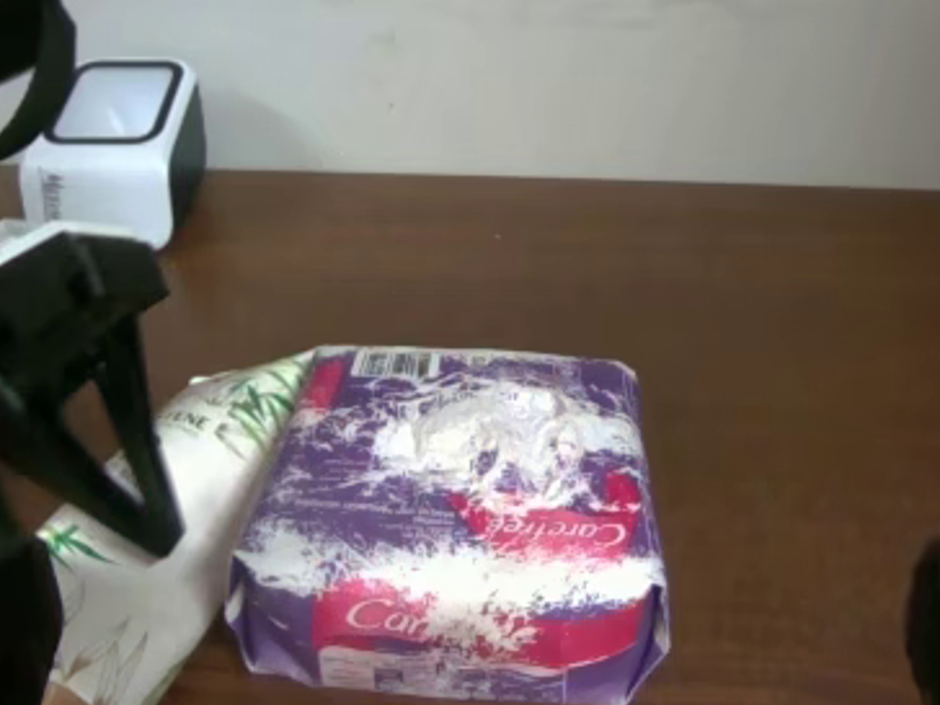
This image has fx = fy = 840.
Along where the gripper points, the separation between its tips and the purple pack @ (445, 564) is 11 centimetres.
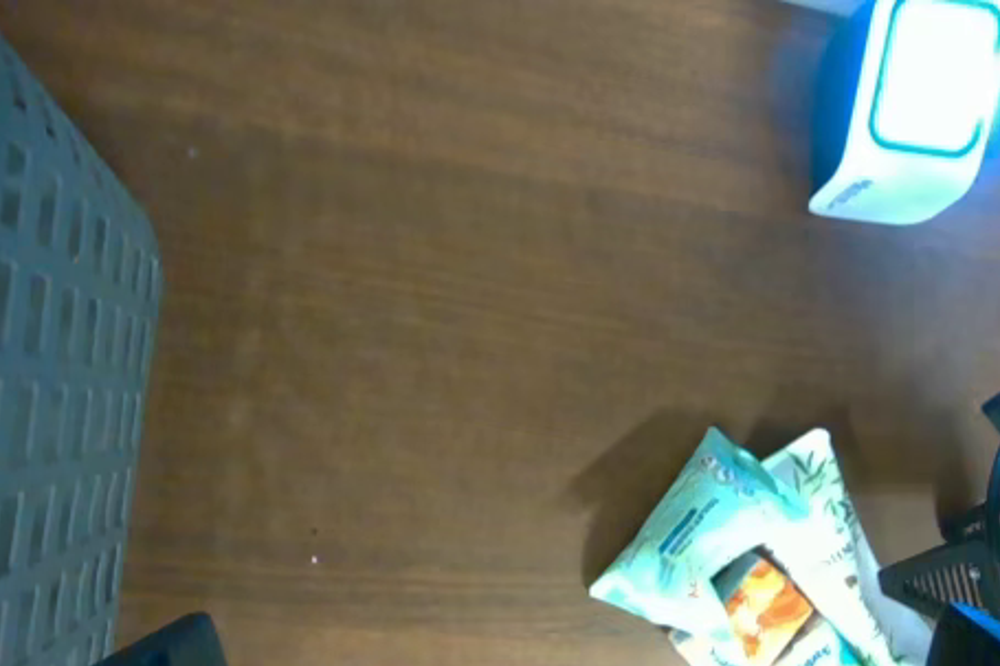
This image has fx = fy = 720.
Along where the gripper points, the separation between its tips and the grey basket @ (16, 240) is 15 centimetres.
